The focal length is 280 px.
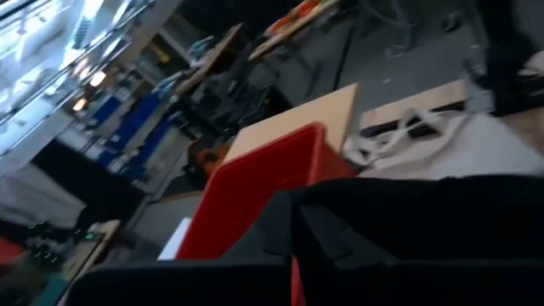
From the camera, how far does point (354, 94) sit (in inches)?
41.06

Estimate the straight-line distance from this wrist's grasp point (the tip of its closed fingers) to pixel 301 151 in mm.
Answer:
647

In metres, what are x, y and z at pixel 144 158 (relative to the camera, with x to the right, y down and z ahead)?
(-2.116, 0.043, 4.489)

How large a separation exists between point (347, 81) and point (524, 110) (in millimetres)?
2440

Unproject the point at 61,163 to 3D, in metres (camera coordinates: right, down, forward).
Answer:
(-2.720, 0.099, 3.484)

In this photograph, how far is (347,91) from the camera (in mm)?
1089

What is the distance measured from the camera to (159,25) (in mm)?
4394

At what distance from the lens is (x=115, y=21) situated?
424.3cm

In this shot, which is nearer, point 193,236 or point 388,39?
point 193,236

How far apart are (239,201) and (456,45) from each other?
227.3 centimetres

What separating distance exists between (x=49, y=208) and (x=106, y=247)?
178.5 centimetres

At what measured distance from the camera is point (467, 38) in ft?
7.070

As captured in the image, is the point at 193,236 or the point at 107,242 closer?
the point at 193,236

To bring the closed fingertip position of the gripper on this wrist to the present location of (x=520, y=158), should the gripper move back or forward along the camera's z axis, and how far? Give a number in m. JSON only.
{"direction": "forward", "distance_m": 0.408}

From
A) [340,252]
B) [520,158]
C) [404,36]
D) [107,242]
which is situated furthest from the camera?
[404,36]

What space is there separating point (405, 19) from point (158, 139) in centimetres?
390.1

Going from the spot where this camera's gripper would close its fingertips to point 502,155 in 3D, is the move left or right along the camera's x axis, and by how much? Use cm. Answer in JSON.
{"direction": "right", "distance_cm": 44.6}

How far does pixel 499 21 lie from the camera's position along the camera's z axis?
1.678 feet

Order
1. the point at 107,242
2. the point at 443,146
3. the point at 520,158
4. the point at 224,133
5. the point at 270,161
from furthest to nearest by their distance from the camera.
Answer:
the point at 224,133
the point at 107,242
the point at 270,161
the point at 443,146
the point at 520,158

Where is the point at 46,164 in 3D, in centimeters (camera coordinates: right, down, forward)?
(-279.2, 10.5, 333.4)

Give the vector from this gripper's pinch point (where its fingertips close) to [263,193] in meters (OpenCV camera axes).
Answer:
(-0.047, 0.105, 0.806)

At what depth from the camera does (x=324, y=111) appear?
1.104m

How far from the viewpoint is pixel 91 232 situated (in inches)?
88.29

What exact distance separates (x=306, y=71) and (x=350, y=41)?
67.2 cm

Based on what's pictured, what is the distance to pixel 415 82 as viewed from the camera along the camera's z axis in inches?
87.91

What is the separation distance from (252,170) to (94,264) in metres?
1.726

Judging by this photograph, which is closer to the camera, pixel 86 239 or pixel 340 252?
pixel 340 252
